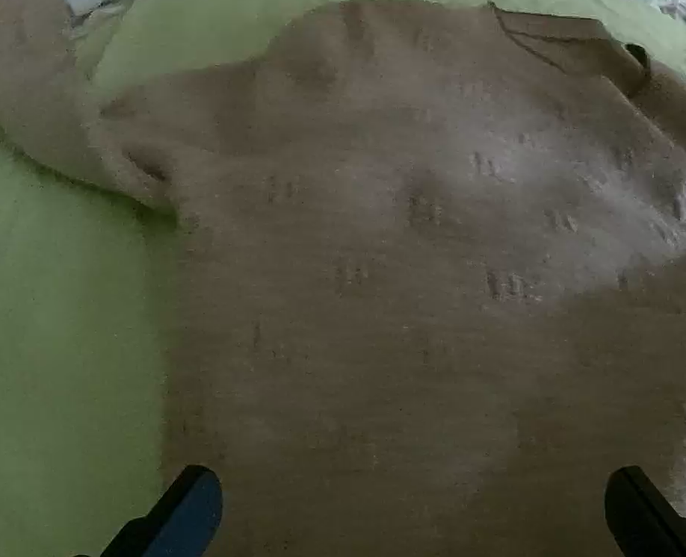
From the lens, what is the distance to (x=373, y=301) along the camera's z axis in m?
0.196

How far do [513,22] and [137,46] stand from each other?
305mm

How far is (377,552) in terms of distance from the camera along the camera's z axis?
13.7 centimetres

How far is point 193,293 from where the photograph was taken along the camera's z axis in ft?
0.644

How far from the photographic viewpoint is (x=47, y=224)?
0.229 m

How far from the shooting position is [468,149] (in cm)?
25.0

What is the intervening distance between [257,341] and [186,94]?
0.186 metres

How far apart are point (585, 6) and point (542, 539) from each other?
1.581 ft

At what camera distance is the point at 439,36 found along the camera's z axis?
30.6 centimetres

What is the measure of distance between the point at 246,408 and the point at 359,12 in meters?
0.285

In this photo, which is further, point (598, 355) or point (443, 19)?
point (443, 19)

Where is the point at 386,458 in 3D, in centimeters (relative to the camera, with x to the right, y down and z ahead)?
(1.5, 6.5, 15.7)

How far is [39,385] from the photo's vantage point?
182 millimetres

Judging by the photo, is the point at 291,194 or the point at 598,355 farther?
the point at 291,194

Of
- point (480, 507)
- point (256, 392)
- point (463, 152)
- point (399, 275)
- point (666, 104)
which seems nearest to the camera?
point (480, 507)

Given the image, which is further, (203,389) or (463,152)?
(463,152)

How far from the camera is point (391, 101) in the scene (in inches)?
10.62

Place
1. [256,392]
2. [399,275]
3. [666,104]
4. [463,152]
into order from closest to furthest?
[256,392] → [399,275] → [463,152] → [666,104]

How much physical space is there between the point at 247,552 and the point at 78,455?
0.089 metres

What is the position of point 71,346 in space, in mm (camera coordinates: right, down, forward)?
(-132, 27, 192)

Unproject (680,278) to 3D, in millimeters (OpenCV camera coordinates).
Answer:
(177, -5, 197)

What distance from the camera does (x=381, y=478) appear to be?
0.502ft

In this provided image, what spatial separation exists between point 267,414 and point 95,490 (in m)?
0.085
